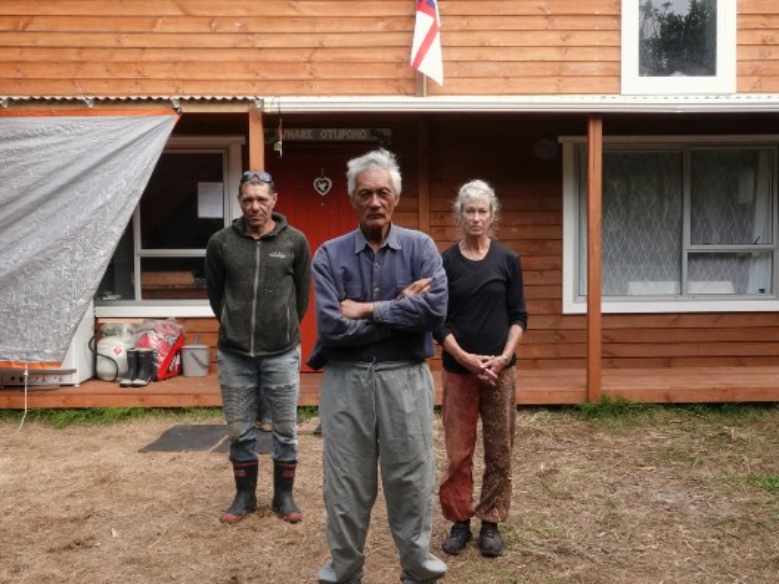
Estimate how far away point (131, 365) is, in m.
7.895
